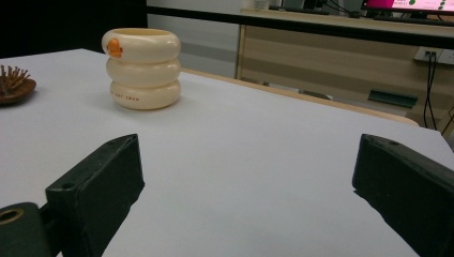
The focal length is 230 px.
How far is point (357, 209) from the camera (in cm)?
19.7
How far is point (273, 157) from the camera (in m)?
0.254
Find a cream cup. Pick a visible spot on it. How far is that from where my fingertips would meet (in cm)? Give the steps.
Where the fingertips would meet: at (244, 146), depth ≈ 11.2 cm
Cream cup: at (144, 66), depth ≈ 30.2 cm
Forward = object depth - fingertip depth = 30.2 - 11.2 = 19.0 cm
Right of the fingertips ≈ -11.6 cm
Down from the fingertips ≈ -8.9 cm
Straight-line distance = √(forward² + right² + down²) = √(19.0² + (-11.6)² + (-8.9)²) = 24.0 cm
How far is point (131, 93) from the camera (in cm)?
31.4
